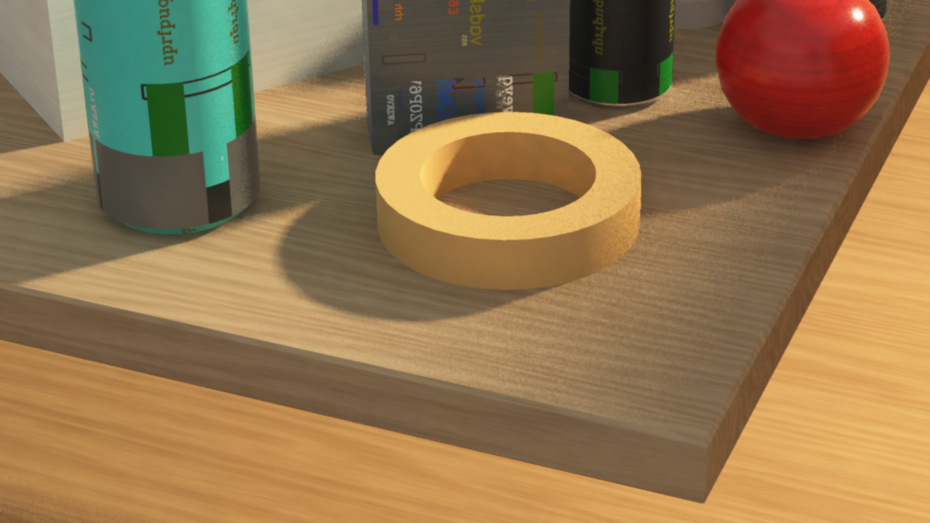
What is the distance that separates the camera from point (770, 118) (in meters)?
0.998

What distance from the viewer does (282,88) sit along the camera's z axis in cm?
107.8

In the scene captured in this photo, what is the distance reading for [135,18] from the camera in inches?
35.37

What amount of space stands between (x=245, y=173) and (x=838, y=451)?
1.096 metres

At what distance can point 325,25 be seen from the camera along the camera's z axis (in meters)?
1.078

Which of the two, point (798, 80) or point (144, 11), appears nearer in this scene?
point (144, 11)

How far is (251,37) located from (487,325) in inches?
9.53

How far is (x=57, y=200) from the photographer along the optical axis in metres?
0.984

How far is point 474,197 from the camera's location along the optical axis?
38.66 inches

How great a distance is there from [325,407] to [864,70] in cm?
29.3

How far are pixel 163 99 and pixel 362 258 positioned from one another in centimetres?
10.7

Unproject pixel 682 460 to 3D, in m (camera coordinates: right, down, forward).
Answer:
(0.082, 0.075, 0.828)

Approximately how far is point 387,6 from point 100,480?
40.70 inches

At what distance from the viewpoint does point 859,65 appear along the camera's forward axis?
98.4 cm

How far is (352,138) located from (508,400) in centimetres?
22.6

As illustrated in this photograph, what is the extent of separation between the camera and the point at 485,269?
0.910 m

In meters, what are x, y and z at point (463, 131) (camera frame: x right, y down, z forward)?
(-0.001, -0.058, 0.985)

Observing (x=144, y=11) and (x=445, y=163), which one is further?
(x=445, y=163)

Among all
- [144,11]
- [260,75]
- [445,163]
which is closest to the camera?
[144,11]

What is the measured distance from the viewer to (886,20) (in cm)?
113.5

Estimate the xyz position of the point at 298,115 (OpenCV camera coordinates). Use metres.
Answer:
(-0.080, -0.069, 1.052)

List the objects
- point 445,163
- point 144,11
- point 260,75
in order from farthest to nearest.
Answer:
point 260,75 → point 445,163 → point 144,11
